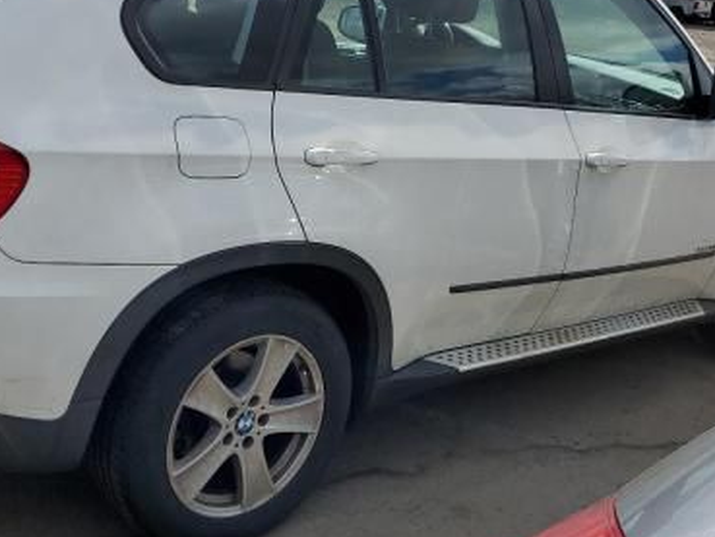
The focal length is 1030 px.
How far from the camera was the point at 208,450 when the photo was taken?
2842mm

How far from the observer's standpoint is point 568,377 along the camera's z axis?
462cm

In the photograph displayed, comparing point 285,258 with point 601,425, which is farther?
point 601,425

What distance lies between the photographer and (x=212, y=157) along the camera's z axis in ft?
8.31

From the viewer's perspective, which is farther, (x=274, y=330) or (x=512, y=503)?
(x=512, y=503)

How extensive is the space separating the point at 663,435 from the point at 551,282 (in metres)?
1.05

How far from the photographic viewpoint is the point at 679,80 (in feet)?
13.4

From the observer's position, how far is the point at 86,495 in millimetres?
3207

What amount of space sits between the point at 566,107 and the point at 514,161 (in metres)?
0.38

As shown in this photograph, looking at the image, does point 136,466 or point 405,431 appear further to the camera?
point 405,431

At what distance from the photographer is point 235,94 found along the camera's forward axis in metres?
2.62

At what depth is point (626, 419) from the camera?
4.31m

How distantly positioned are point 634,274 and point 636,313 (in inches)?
10.1

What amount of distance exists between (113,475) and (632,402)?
255 centimetres

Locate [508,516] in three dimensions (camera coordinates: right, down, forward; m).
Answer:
(0.49, 0.80, 3.44)

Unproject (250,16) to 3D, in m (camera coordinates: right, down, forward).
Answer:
(-0.28, -0.68, 2.73)

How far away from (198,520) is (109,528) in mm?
347

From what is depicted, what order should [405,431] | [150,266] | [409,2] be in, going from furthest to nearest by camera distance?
[405,431] → [409,2] → [150,266]

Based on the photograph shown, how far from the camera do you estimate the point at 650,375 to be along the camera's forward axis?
4802 millimetres

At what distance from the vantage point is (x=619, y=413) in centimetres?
435

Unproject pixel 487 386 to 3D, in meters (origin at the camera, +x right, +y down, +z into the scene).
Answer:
(0.53, 0.49, 4.38)

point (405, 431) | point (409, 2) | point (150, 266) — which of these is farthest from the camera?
point (405, 431)

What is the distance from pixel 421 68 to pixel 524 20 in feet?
1.76
